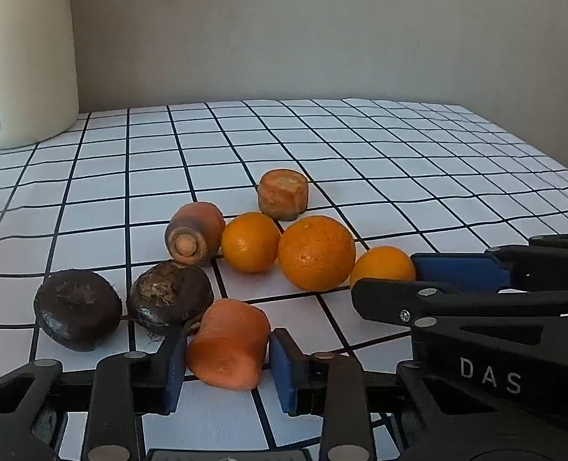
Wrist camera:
Pick the nearer of the surface at 175,265 and the surface at 354,194.
The surface at 175,265, it seems.

Please give distance of the surface at 175,265 from the surface at 456,324.
Straight line: 4.9in.

In this picture, how far from the camera is the surface at 459,105?
Depth: 24.7in.

How far away does the surface at 457,299 sit from the point where this was shot?
The depth is 5.0in.

I'm wondering how far the surface at 308,334 is from the surface at 459,105.
About 23.3in apart.

At what distance from the camera does the surface at 308,334 appear?
The depth is 7.3in.

How far off is the surface at 546,244 from whoever took this picture?
I'd estimate 6.5in.

Report the point-to-point distance between the surface at 457,299 and the surface at 354,194.
Roughly 7.3in.

